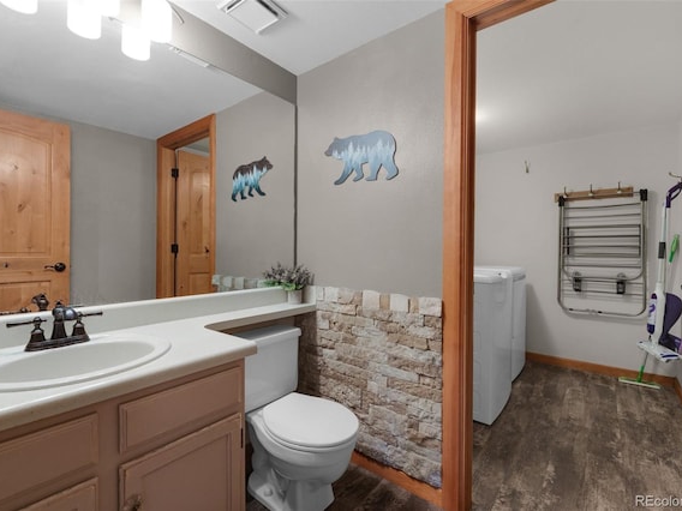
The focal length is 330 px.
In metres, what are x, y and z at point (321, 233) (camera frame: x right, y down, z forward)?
(-0.13, -0.14, 2.04)

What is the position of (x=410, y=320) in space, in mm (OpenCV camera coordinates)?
(349, 334, 1698)

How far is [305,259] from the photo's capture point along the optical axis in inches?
83.5

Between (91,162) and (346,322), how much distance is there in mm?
1450

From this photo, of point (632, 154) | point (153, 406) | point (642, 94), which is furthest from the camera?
point (632, 154)

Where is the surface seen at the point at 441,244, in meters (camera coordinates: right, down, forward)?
(0.48, -0.05, 1.61)

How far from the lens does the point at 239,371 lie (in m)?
1.17

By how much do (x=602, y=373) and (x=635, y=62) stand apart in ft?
9.22

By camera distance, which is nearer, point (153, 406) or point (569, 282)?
point (153, 406)

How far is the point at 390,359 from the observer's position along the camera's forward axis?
5.78 feet

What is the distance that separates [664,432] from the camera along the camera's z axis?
233 centimetres

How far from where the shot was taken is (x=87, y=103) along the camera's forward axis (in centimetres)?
133

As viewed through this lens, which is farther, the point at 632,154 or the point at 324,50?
the point at 632,154

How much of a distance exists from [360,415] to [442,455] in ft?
1.55

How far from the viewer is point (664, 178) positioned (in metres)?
3.15

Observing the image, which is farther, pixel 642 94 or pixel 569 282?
pixel 569 282

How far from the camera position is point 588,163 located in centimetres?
346

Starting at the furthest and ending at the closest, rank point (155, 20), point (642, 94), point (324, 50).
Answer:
point (642, 94)
point (324, 50)
point (155, 20)

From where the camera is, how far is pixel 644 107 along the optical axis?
2795 millimetres

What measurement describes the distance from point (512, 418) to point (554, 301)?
5.62 ft

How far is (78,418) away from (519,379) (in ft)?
11.5

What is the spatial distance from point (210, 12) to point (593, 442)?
3.36 meters

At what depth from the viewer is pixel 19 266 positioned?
1.17 metres
